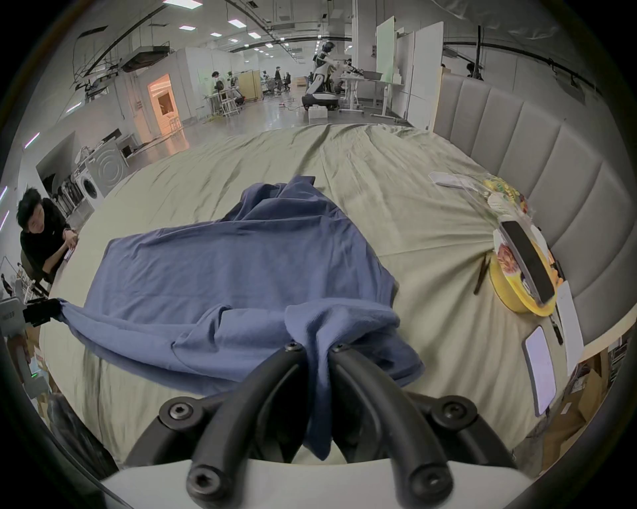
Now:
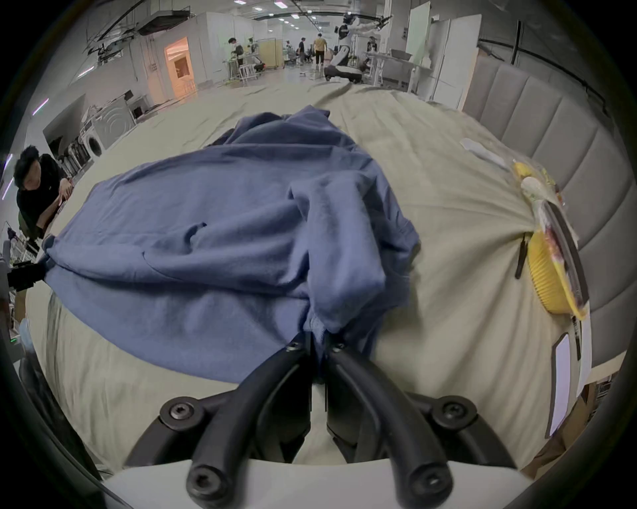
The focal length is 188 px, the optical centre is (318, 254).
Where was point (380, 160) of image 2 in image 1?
[358, 220]
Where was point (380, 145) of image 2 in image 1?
[358, 202]
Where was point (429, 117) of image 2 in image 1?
[400, 153]
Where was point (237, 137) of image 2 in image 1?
[246, 213]
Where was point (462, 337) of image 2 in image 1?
[424, 344]
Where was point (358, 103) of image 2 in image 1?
[337, 153]
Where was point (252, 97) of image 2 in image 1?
[244, 153]
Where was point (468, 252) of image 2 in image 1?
[428, 283]
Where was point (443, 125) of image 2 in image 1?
[413, 159]
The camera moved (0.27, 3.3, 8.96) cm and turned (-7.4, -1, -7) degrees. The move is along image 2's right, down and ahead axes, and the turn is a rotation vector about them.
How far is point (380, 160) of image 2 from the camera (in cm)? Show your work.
Match in image 1: (358, 220)
Lens distortion: too large to triangulate
Estimated depth ~ 22.7 cm
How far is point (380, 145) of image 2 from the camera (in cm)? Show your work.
Match in image 1: (358, 202)
Lens distortion: too large to triangulate
Estimated depth ~ 25.0 cm
